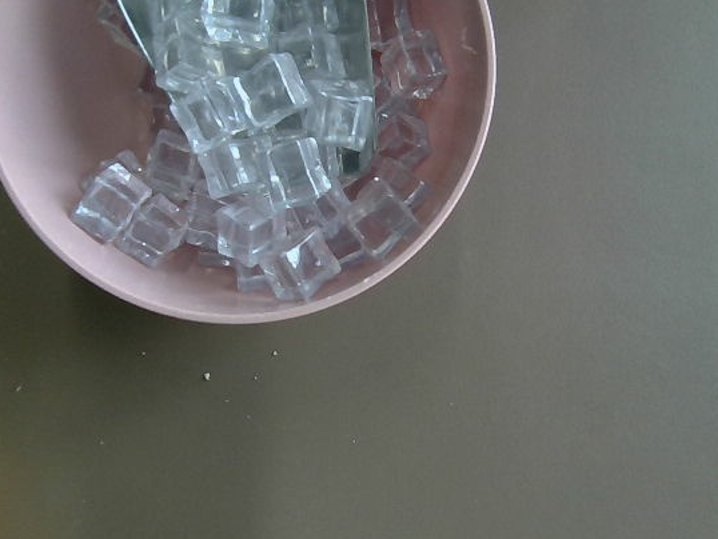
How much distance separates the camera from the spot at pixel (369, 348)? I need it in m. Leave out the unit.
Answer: 0.327
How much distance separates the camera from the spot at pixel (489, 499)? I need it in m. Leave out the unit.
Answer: 0.325
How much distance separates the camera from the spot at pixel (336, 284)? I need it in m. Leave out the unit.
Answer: 0.245
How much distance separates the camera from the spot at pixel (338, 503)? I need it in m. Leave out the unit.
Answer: 0.323
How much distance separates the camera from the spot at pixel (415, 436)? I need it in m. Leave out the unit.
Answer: 0.326
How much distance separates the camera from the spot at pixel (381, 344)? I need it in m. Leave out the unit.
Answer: 0.328
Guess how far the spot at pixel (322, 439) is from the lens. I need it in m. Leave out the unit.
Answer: 0.324
